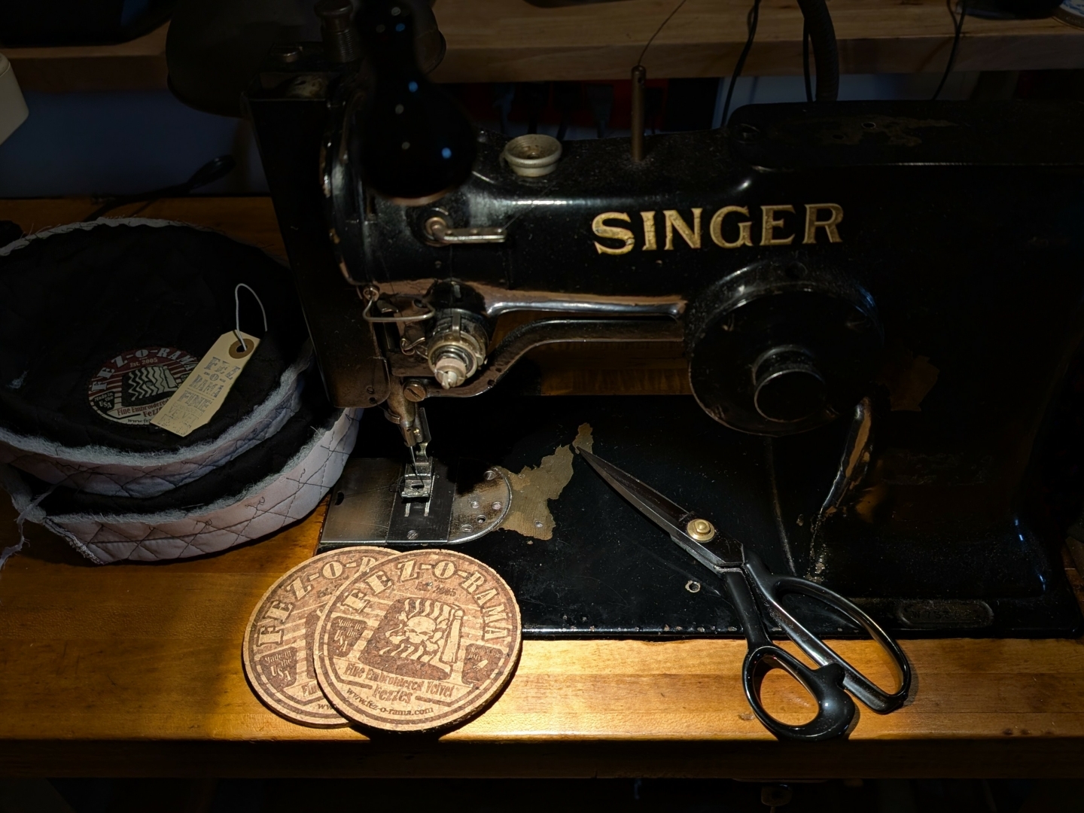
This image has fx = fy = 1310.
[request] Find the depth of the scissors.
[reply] Approx. 65cm.
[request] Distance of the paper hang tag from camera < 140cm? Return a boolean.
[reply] True
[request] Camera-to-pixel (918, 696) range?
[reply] Approx. 63cm.
